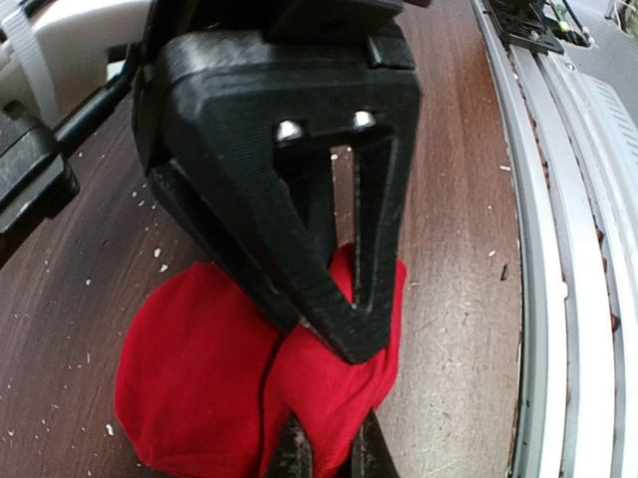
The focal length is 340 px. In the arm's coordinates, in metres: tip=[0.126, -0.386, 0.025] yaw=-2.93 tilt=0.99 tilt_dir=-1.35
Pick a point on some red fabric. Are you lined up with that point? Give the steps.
Red fabric: at (211, 383)
Spot straight below the gripper: (331, 419)
Offset right in the image: about -0.040 m
Offset up in the image: about 0.011 m
Image right, in the arm's axes = (cos(yaw), sin(yaw)) = (cos(-2.93), sin(-2.93)) = (-0.978, -0.210)
Image up, in the arm's axes = (-sin(yaw), cos(yaw)) = (0.210, -0.978)
Move = offset right * image right + offset up * image up = -0.040 * (-0.978, -0.210) + 0.011 * (0.210, -0.978) = (0.041, -0.002) m
New position = tip + move = (0.126, -0.386) + (0.041, -0.002) = (0.167, -0.388) m
Length of the move = sqrt(0.041^2 + (-0.002)^2) = 0.041 m
Lined up (within 0.02 m)? 0.041 >= 0.02, so no
